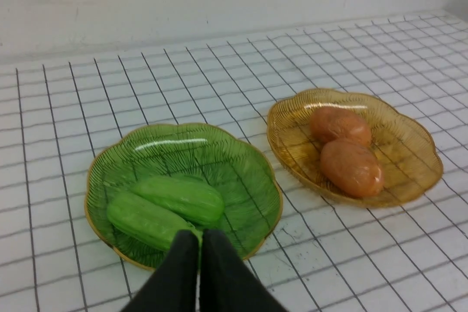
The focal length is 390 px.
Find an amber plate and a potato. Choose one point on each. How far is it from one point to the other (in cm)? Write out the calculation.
Amber plate: at (403, 145), depth ≈ 61.6 cm
Potato: at (349, 164), depth ≈ 51.5 cm
Gap in the image plane ≈ 12.8 cm
Depth gap = 61.6 - 51.5 = 10.1 cm
Distance = √(gap in the image plane² + depth gap²) = √(12.8² + 10.1²) = 16.3 cm
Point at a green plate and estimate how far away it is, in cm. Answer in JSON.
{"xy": [189, 148], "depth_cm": 57.6}
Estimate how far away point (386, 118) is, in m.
0.640
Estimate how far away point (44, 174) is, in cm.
55.1
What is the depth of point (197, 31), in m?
0.846
